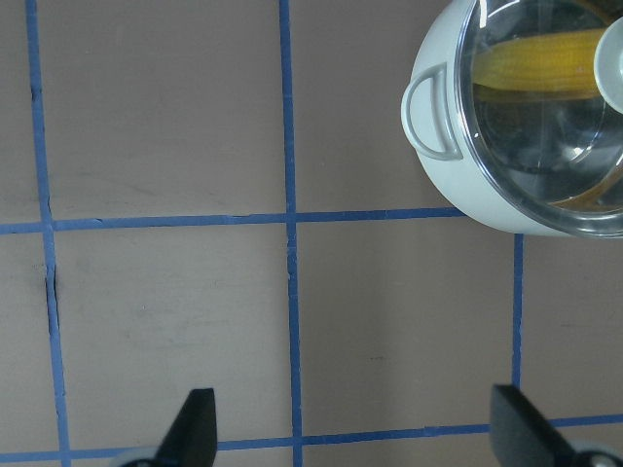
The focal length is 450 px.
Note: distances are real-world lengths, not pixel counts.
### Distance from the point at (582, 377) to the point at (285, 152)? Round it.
It comes to 41 centimeters.

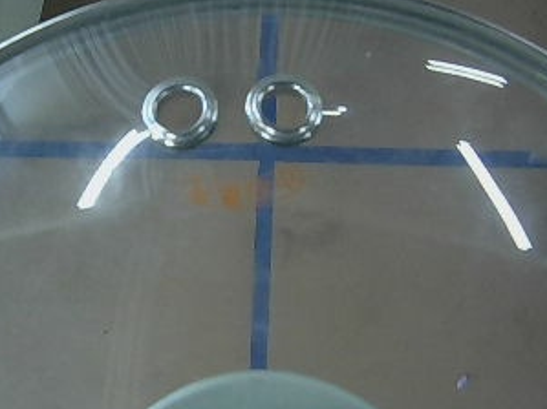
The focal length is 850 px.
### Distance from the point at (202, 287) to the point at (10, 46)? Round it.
It comes to 31 centimeters.

